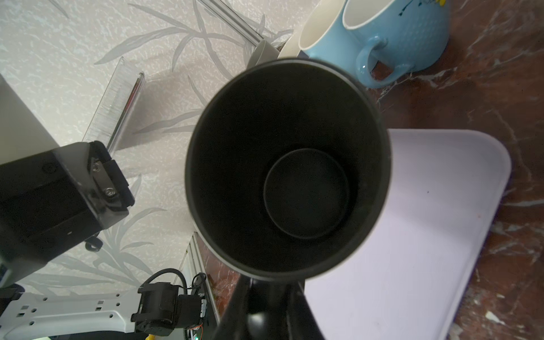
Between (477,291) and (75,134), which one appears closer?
(477,291)

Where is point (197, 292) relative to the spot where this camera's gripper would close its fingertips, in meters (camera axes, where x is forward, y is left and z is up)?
(0.429, 0.182, -0.259)

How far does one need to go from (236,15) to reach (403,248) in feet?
2.54

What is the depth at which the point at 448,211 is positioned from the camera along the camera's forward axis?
17.0 cm

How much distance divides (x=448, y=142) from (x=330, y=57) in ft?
0.56

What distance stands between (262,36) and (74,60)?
56.9cm

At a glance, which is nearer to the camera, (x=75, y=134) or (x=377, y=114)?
(x=377, y=114)

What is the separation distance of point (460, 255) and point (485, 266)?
13 millimetres

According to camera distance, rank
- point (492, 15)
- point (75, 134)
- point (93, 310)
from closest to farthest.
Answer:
point (492, 15)
point (93, 310)
point (75, 134)

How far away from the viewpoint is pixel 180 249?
753 mm

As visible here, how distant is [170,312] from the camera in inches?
15.85

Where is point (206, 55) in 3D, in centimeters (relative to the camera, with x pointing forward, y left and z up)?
(66.8, 20.4, 37.8)

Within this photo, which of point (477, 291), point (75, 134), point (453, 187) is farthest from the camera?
point (75, 134)

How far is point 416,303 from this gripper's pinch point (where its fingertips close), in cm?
16.4

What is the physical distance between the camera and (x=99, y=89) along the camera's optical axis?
0.56 metres

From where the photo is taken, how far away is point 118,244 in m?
0.65

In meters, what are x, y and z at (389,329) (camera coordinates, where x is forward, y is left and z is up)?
(0.177, -0.116, -0.137)

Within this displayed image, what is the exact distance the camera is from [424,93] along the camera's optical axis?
22.3cm

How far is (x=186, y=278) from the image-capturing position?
0.66 meters

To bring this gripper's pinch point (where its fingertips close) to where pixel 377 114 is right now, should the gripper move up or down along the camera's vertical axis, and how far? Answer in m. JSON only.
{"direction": "up", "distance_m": 0.070}

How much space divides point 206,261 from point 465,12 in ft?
2.25

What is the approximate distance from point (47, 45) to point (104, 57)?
0.12 meters

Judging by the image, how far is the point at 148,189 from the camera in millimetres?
662

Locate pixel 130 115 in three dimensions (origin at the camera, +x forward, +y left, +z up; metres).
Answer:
(0.602, 0.423, 0.165)

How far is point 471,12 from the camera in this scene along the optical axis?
210 mm

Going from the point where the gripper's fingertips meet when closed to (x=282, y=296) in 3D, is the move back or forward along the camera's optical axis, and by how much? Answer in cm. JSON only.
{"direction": "back", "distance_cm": 2.2}

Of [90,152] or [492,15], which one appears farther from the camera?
[492,15]
